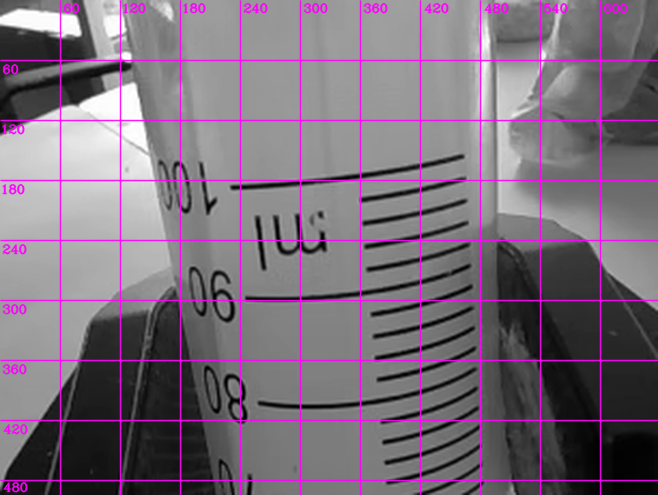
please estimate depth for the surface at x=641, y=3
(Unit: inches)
13.4 inches
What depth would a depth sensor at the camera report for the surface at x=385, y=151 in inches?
2.9 inches
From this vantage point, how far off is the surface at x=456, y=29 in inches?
3.0 inches
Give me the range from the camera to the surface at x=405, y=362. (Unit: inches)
3.1 inches
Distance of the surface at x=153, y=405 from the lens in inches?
2.9 inches
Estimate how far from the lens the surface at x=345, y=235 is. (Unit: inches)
2.9 inches
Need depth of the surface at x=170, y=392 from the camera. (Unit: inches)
3.1 inches
